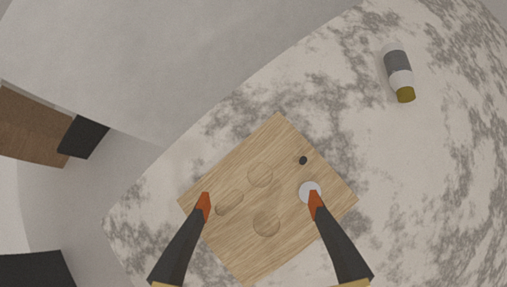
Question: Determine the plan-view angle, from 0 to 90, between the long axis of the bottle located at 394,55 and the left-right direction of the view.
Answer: 87 deg

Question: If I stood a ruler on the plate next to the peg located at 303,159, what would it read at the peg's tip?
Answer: 0.7 inches

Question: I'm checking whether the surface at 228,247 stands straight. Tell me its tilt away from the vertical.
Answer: 90 deg

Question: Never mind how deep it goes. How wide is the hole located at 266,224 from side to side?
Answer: 1.3 inches

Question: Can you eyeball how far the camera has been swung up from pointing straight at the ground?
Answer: 16 deg

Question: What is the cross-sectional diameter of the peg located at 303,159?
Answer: 0.3 inches

